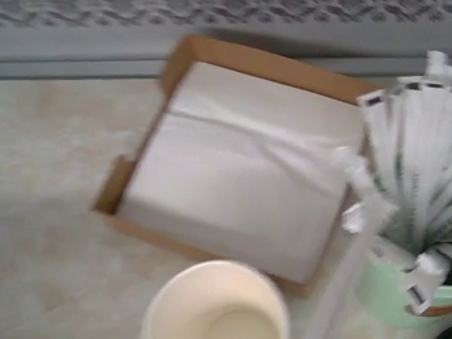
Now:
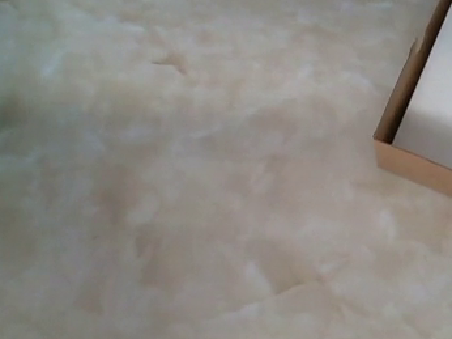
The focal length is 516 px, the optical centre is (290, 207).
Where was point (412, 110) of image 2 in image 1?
[126, 194]
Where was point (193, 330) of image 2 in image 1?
out of view
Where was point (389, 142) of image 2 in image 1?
[112, 213]
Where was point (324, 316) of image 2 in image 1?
[75, 324]
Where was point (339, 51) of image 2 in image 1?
[96, 161]
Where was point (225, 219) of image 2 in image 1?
[15, 268]
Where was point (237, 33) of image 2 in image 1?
[33, 151]
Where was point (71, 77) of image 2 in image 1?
out of view
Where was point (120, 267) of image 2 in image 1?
out of view
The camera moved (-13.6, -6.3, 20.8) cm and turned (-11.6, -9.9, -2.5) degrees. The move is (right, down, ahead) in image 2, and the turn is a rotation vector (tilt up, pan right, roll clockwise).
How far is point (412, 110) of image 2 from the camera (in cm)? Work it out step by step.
Same point in image 1: (126, 194)
Lens distortion: small
With the camera's turn undone = (126, 194) rotated by (11.6, 9.9, 2.5) degrees = (220, 85)
Disparity in x = 220 - 412 = -192 px
Pixels from centre = 220 - 290 = -70 px
Depth = (focal length * move right - pixels from centre * move ahead) / disparity = (516 * (-13.6) - (-70) * 20.8) / (-192) = (-7017.6 - (-1456)) / (-192) = -5561.6 / (-192) = 29.0 cm
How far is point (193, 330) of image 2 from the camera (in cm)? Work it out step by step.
Same point in image 1: out of view, so can't triangulate
Depth ~ 31.9 cm
